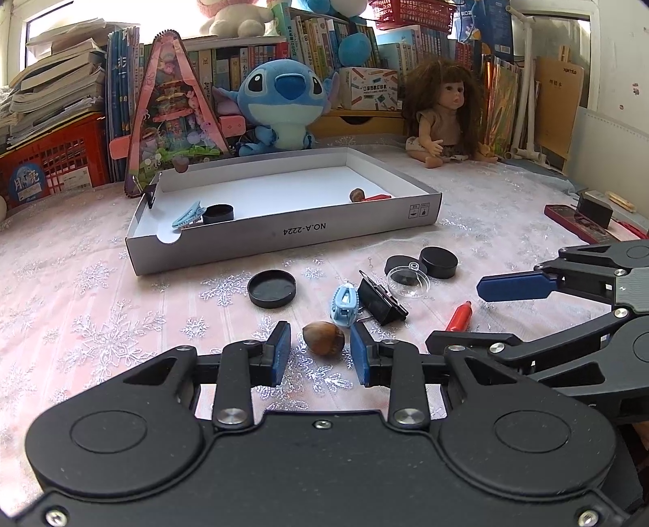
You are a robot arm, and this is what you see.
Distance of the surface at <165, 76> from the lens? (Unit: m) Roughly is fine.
0.34m
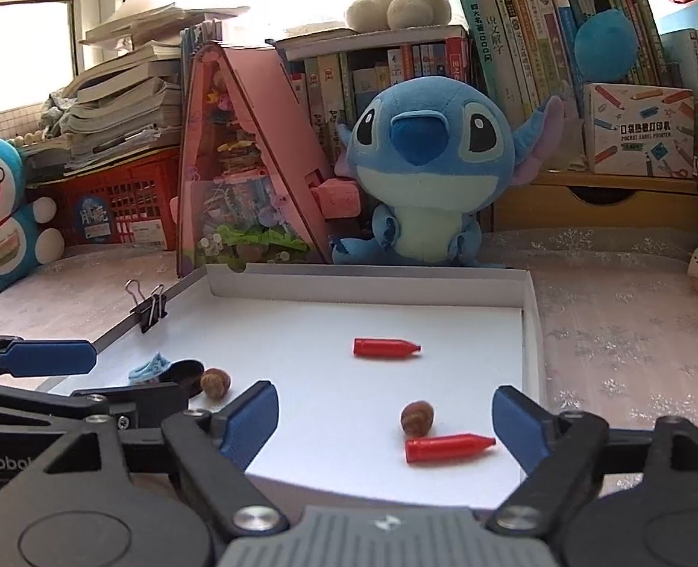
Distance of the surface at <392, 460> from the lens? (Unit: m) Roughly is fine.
0.22m
